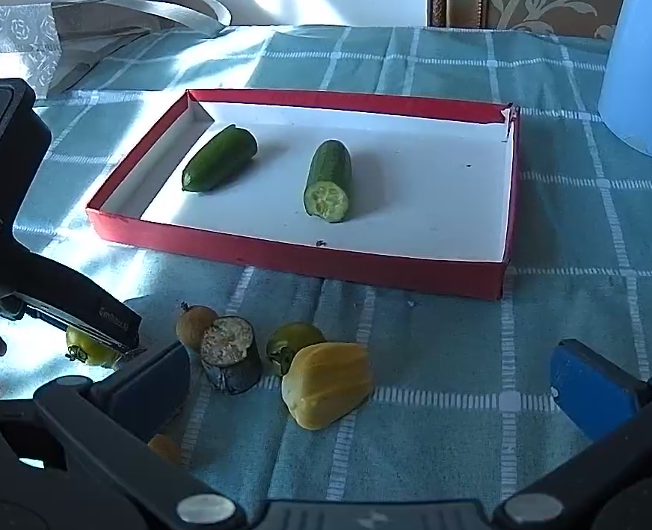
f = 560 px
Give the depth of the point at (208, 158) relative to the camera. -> It's roughly 0.441m from the lens.
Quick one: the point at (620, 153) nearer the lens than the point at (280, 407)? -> Nope.
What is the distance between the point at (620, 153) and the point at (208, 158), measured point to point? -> Somewhere around 0.361m.
